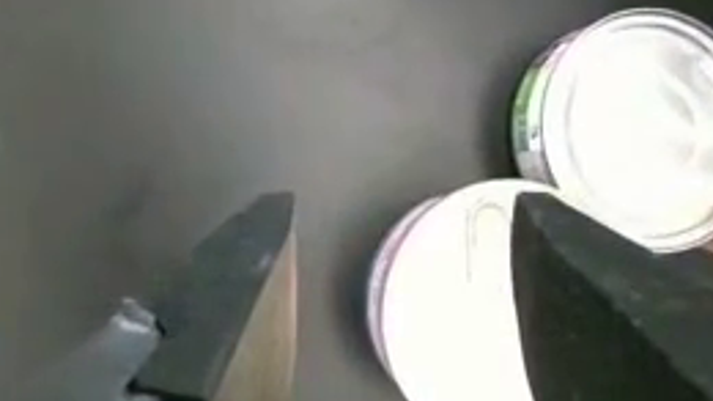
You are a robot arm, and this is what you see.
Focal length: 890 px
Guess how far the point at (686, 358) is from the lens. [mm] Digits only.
70
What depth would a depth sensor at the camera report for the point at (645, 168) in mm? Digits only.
313
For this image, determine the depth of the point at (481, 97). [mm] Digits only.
336
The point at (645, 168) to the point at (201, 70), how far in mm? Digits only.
159
